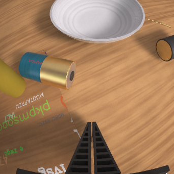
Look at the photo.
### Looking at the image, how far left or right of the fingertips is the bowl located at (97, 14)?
12mm right.

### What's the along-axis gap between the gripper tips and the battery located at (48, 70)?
30mm.

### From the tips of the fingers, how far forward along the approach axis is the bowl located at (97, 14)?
141mm.

